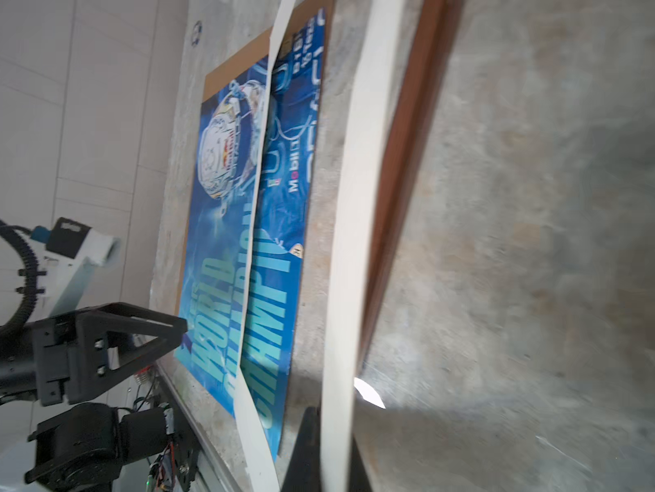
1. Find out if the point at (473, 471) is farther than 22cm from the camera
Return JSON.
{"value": false}
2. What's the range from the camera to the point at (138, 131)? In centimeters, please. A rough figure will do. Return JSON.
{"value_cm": 63}
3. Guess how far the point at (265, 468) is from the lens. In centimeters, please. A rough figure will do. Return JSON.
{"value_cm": 25}
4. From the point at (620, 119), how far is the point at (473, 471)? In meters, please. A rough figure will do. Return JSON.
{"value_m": 0.17}
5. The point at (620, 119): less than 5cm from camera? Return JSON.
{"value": false}
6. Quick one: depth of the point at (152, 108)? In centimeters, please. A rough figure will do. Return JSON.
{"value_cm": 65}
